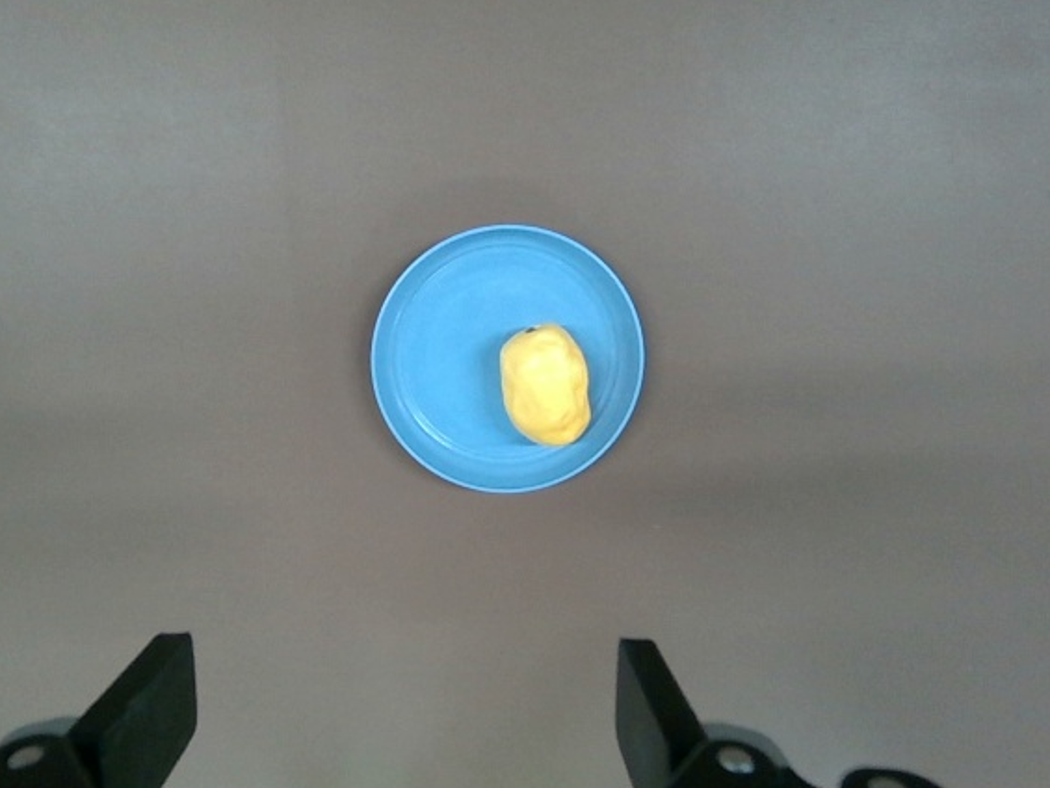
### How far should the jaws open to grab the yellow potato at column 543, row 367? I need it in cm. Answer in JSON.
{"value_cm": 6.1}

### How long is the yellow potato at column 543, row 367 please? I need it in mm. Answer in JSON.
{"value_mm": 86}

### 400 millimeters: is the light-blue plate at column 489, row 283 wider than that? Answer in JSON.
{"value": false}

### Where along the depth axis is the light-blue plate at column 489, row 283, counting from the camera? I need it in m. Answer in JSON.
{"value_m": 0.533}

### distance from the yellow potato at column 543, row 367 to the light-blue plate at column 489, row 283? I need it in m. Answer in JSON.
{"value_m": 0.079}

